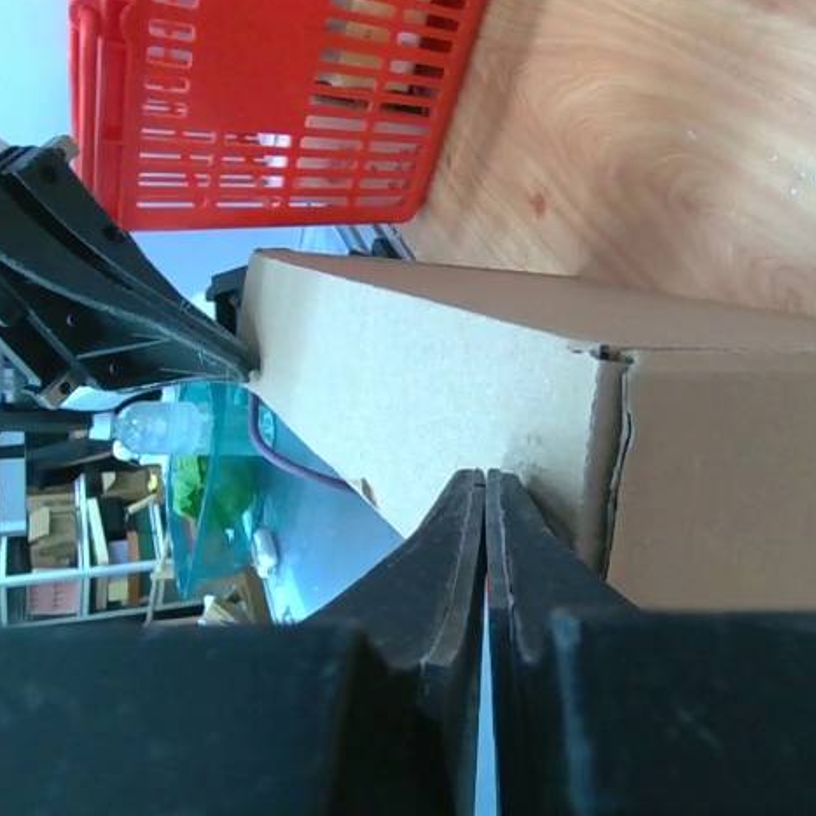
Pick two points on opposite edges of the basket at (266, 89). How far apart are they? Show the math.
Actual span ~ 24.7 cm
Edges: (72, 103), (455, 103)
Apparent span = 455 - 72 = 383 px
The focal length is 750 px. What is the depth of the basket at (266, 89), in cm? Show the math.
Depth = focal length * actual span / apparent span = 750 * 24.7 / 383 = 48.4 cm
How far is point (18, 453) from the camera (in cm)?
85.3
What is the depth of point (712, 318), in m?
0.206
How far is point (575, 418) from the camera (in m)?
0.122
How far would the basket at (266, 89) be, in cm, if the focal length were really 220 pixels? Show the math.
Depth = focal length * actual span / apparent span = 220 * 24.7 / 383 = 14.2 cm
